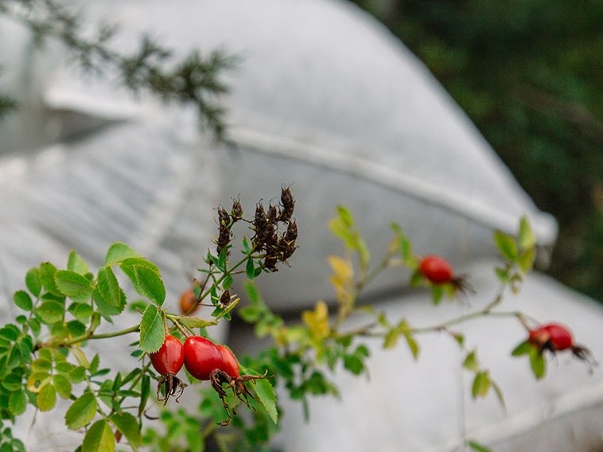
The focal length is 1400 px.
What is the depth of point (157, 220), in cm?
101.7
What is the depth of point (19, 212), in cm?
100.9
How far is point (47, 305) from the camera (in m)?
0.594
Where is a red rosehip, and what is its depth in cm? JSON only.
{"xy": [557, 341], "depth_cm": 67.9}
